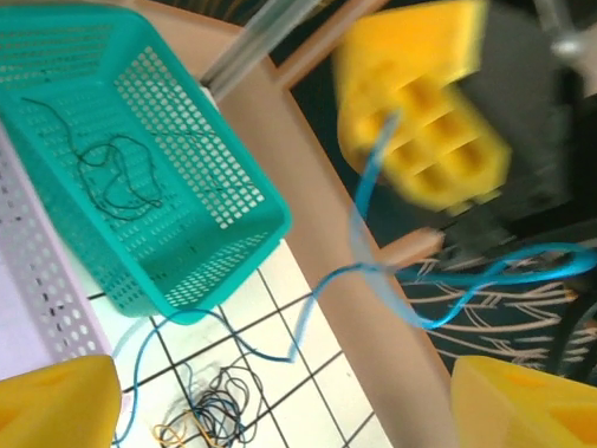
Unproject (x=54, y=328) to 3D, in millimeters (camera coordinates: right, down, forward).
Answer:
(-215, 92, 406)

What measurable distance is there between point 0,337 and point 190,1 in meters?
0.496

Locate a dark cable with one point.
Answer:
[123,188]

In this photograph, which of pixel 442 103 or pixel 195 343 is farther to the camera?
pixel 195 343

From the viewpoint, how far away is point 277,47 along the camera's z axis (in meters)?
0.785

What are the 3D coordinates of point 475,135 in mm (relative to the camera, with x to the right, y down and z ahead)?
(50, -25, 133)

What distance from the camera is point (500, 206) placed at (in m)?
0.146

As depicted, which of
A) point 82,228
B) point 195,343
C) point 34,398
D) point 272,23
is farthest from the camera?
point 272,23

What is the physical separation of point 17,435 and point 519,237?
14.2 cm

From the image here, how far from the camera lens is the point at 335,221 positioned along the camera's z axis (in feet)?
2.542

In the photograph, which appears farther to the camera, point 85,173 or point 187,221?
point 187,221

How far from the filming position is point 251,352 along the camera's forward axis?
59.8 centimetres

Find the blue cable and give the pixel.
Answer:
[375, 276]

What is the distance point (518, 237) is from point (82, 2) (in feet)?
1.922

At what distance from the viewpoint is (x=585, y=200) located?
0.138 m

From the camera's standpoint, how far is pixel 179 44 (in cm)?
71.9

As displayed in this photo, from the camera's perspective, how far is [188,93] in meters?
0.599

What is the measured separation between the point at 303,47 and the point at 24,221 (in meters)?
0.524

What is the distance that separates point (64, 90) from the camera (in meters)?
0.566

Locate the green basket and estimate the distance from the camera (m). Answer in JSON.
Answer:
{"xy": [245, 216], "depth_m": 0.630}
